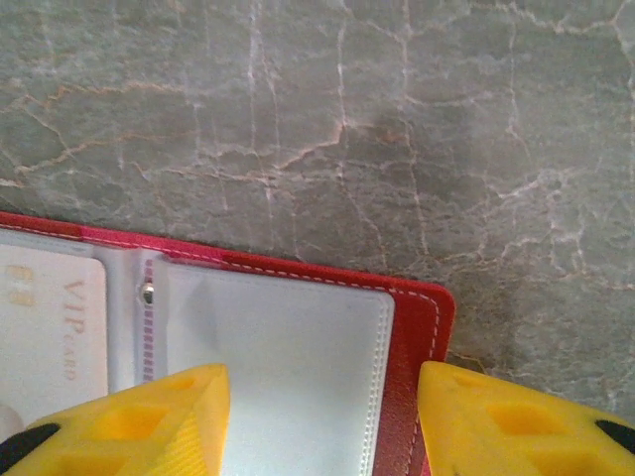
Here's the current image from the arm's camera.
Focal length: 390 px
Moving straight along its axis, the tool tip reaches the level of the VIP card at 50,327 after 2.0cm.
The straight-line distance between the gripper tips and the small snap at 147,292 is 5.4cm.
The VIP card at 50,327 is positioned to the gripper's left.
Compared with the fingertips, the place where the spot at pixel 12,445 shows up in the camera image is lower.
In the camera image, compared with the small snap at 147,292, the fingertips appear lower.
